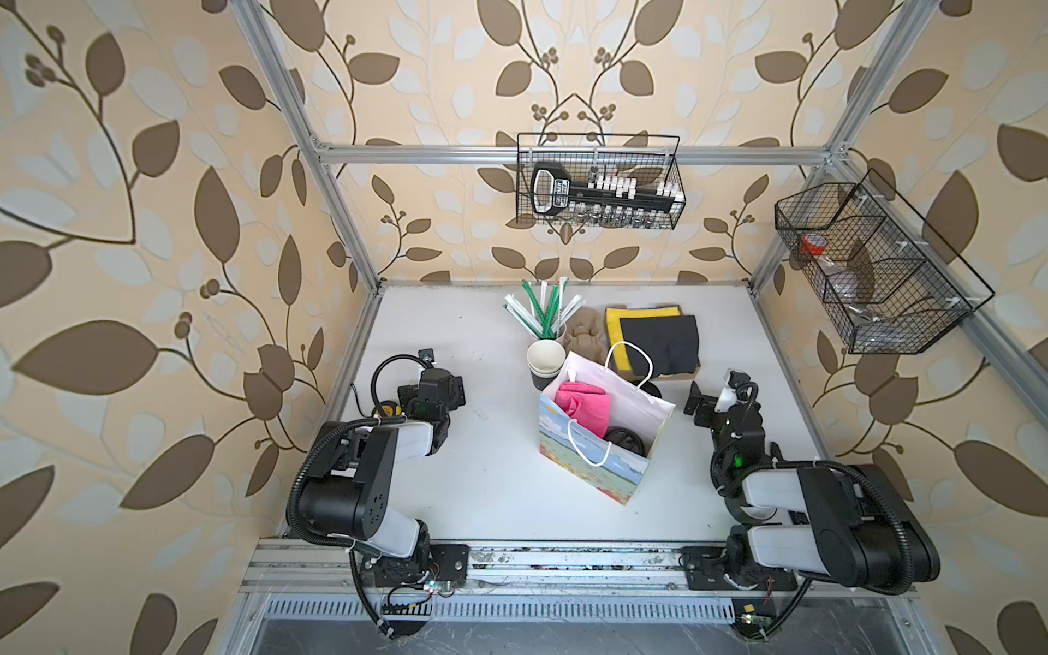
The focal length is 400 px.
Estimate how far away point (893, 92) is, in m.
0.790
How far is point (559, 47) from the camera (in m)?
0.783
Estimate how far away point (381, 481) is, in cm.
47.7
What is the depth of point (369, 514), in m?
0.457
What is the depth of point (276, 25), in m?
0.763
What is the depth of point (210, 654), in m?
0.675
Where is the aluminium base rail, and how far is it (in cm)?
(500, 570), 76.3 cm
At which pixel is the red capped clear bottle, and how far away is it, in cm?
(811, 241), 88.2 cm
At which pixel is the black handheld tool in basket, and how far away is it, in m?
(553, 192), 0.860 m
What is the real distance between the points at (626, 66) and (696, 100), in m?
0.170
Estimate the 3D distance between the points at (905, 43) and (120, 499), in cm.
146.7
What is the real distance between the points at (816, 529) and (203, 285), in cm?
94.9
